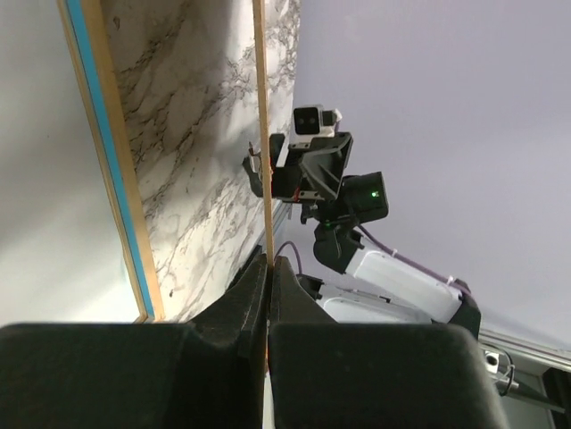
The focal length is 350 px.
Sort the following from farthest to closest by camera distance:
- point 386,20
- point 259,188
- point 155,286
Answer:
point 386,20 → point 259,188 → point 155,286

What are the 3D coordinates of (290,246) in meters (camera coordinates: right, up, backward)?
(0.005, -0.075, -0.959)

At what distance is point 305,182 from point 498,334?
2.517 feet

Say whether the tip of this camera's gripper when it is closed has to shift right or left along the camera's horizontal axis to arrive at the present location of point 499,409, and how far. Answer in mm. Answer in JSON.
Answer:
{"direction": "right", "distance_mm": 25}

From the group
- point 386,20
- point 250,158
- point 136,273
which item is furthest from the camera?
point 386,20

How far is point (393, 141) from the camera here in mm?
709

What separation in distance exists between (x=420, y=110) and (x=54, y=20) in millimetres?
615

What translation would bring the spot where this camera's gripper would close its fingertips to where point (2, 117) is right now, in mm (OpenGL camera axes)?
(-138, 70, -26)

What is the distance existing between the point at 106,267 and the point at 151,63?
0.17 meters

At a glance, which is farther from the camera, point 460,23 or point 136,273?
point 460,23

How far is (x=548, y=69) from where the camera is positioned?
574mm

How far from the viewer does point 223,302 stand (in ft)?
0.30

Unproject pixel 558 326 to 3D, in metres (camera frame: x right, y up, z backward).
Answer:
(0.658, -0.263, -0.843)

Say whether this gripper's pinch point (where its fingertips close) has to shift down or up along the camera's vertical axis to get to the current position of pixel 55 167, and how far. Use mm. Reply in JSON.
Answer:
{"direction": "up", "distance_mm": 50}

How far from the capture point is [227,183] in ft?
1.58

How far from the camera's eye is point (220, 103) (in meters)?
0.40

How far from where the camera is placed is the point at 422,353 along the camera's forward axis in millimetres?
32

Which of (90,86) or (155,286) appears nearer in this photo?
(90,86)

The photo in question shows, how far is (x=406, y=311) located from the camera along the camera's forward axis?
22.90 inches

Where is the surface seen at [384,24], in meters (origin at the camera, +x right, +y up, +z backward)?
(0.167, 0.336, -0.601)

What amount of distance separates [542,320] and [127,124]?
99.7 centimetres

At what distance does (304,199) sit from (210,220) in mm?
127

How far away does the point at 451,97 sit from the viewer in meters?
0.64

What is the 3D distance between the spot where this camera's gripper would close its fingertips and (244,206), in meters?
0.43

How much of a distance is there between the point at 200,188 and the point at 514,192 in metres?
0.63

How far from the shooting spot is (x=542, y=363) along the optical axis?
34.67 inches

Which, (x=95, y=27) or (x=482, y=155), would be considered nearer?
(x=95, y=27)
